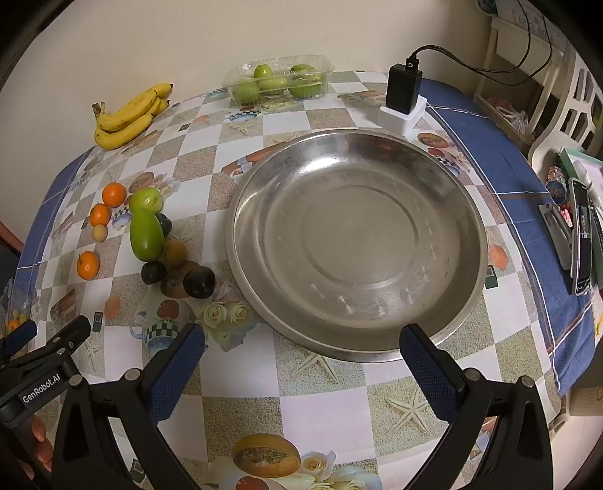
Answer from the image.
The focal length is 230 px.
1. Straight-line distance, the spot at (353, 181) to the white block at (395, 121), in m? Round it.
0.13 metres
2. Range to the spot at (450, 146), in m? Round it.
0.26 metres
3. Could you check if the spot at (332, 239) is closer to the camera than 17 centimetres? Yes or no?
no
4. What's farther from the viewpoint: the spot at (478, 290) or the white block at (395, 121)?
the white block at (395, 121)
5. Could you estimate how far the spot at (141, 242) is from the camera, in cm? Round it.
18 centimetres
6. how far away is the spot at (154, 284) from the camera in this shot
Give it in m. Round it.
0.21 metres
